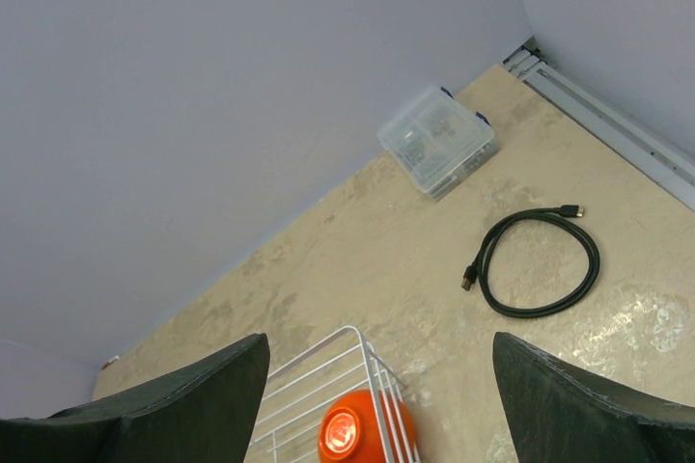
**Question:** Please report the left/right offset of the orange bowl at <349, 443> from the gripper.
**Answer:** Approximately 3.0 cm left.

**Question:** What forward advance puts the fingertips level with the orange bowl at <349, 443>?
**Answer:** 8.4 cm forward.

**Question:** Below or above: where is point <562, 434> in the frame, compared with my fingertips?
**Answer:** In the frame, point <562, 434> is below the fingertips.

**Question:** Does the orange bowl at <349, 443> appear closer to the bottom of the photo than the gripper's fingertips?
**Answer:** Yes.

